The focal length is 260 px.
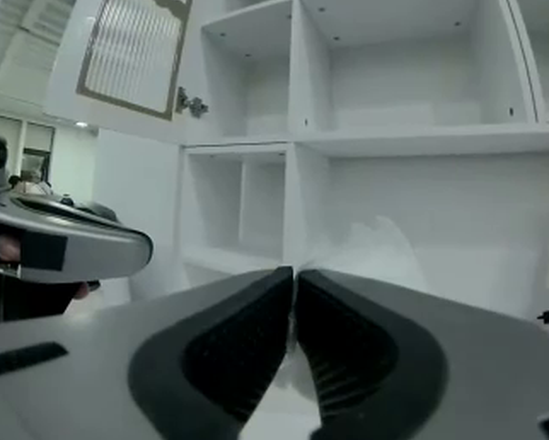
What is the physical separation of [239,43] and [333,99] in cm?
32.4

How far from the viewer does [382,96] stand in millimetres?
582

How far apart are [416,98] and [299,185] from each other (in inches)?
15.68

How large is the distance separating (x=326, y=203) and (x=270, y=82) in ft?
1.38

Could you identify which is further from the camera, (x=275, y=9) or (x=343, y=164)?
(x=343, y=164)

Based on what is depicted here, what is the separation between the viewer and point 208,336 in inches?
2.67

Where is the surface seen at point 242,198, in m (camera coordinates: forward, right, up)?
(0.799, -0.098, 0.064)

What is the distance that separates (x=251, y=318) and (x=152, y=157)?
3.832 ft

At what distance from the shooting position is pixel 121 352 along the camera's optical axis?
0.05 m

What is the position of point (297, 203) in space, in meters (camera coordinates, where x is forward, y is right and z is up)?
(0.480, 0.043, 0.029)

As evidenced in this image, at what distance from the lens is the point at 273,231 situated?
76.4 centimetres

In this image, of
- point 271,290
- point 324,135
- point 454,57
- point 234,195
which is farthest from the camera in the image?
point 234,195

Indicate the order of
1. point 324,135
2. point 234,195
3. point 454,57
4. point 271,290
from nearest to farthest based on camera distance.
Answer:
point 271,290 < point 324,135 < point 454,57 < point 234,195

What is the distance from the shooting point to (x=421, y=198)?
1.902ft

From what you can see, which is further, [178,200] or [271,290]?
[178,200]

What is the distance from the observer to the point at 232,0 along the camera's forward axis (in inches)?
24.42

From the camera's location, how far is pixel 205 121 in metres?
0.62

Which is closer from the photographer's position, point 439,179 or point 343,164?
point 439,179

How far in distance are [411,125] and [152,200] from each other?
1.04m

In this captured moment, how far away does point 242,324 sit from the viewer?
0.271 feet

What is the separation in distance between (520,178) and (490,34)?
0.35m

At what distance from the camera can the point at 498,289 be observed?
521 millimetres

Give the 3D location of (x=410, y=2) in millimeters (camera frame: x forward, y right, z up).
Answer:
(377, 296, 451)
